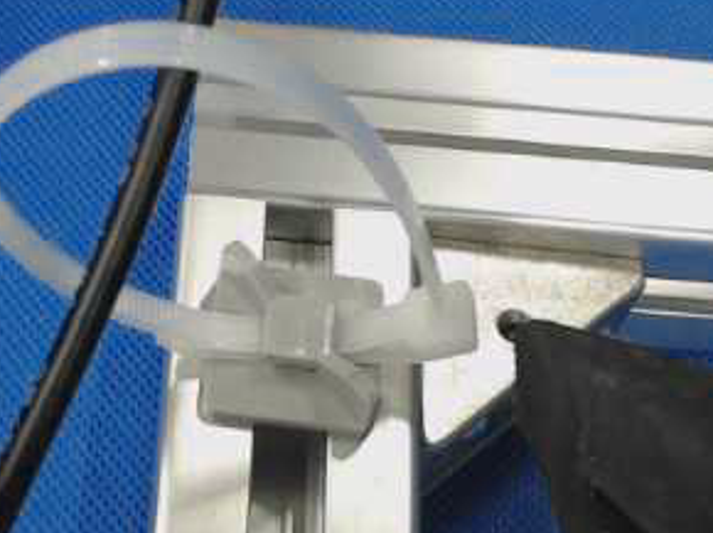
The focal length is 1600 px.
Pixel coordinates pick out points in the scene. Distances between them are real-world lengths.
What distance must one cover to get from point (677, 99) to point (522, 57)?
2.0 cm

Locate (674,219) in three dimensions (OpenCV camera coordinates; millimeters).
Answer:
(39, -6, 199)

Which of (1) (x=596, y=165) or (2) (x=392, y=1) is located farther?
(2) (x=392, y=1)

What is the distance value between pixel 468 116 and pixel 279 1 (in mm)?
56

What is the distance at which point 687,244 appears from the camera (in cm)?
19.8

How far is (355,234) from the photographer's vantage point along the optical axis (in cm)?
19.0

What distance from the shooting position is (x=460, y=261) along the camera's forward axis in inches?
7.72

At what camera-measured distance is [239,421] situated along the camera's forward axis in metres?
0.175

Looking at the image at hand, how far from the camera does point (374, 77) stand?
0.204m

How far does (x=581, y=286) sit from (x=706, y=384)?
71 mm

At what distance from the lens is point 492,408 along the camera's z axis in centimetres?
18.8

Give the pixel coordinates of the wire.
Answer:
[133,178]

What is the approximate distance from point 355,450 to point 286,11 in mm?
93

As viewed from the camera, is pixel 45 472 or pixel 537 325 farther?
pixel 45 472

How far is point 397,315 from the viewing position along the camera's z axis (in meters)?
0.177

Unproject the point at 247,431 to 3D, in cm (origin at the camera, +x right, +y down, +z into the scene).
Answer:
(-1.2, 1.8, 17.7)

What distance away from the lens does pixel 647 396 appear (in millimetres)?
121

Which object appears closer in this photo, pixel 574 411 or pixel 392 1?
pixel 574 411
